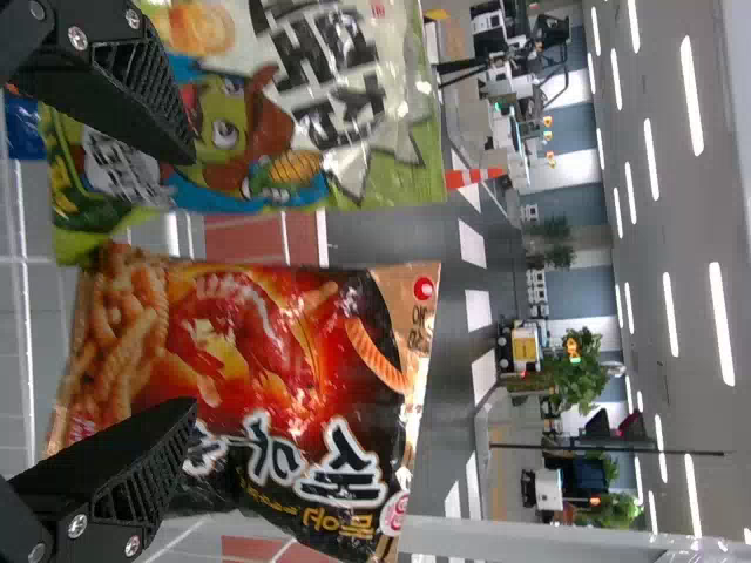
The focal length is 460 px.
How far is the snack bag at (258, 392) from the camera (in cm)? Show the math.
Physical span ≈ 18.8 cm
Endpoints: (70, 363), (419, 417)
Span in pixels = √((419 - 70)² + (417 - 363)²) = 353 px
Distance from the camera = focal length · physical span / span in pixels = 460 · 18.8 / 353 = 24.5 cm
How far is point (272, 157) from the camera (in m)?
0.230
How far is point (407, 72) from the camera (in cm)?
24.5
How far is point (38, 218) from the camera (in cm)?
30.9
